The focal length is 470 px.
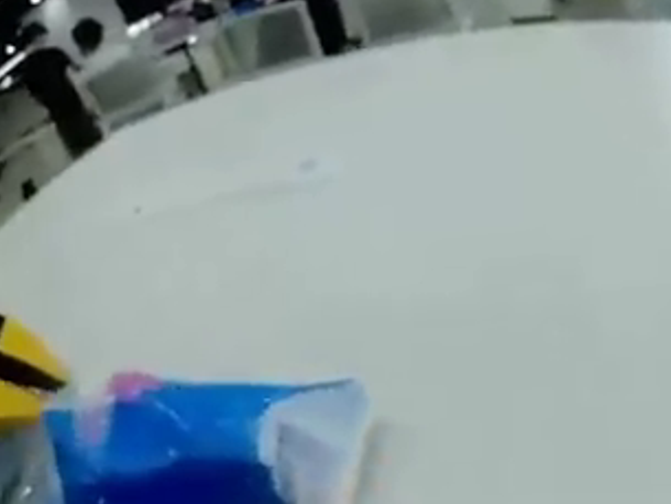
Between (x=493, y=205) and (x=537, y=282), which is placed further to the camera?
(x=493, y=205)

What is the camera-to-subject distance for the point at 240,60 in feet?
7.307

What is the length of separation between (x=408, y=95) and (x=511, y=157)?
234 millimetres

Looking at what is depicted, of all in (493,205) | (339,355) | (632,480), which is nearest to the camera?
(632,480)

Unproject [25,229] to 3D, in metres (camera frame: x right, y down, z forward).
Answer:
(-0.494, -0.052, 0.633)

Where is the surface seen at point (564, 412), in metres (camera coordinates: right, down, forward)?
(0.084, 0.055, 0.148)

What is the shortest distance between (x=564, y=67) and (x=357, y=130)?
11.08 inches

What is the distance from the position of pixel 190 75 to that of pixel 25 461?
3.688 m

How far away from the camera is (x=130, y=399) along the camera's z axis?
0.613 ft

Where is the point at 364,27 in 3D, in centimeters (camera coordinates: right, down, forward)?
(14.3, -101.1, 192.3)

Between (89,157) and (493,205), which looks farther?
(89,157)

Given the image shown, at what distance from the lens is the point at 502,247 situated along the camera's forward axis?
0.239 m

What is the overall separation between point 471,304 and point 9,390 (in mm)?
213

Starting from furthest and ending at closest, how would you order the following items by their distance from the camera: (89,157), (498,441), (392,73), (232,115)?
(89,157) → (232,115) → (392,73) → (498,441)

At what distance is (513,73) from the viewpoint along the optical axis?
0.504 metres

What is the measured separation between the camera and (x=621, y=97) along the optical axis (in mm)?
376

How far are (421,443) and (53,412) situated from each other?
15.6 cm

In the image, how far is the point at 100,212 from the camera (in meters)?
0.531

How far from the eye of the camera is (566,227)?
0.237 meters

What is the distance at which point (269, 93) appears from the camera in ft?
2.550

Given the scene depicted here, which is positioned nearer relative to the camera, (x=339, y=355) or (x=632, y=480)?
(x=632, y=480)

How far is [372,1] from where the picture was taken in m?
1.857

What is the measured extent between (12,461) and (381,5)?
209.8 centimetres
